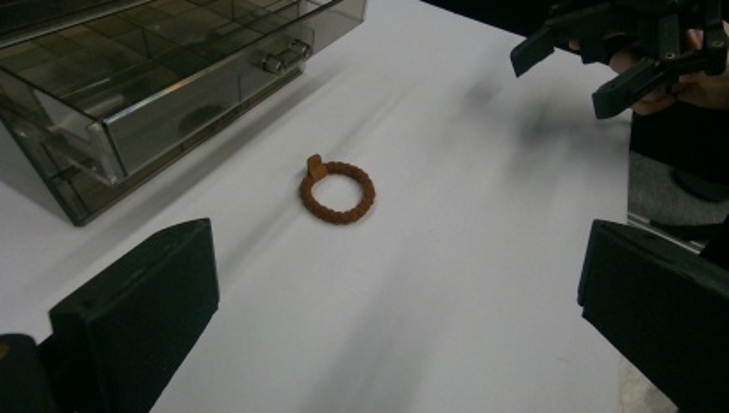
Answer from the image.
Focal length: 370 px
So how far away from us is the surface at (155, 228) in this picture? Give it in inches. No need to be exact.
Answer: 9 in from the camera.
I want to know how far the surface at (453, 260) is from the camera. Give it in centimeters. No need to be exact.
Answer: It's roughly 24 cm from the lens.
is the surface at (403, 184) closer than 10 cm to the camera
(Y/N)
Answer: N
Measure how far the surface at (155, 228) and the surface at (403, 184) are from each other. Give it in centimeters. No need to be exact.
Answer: 17 cm or so.
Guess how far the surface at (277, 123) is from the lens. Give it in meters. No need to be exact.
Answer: Maybe 0.31 m.
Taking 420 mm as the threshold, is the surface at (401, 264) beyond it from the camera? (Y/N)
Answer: N
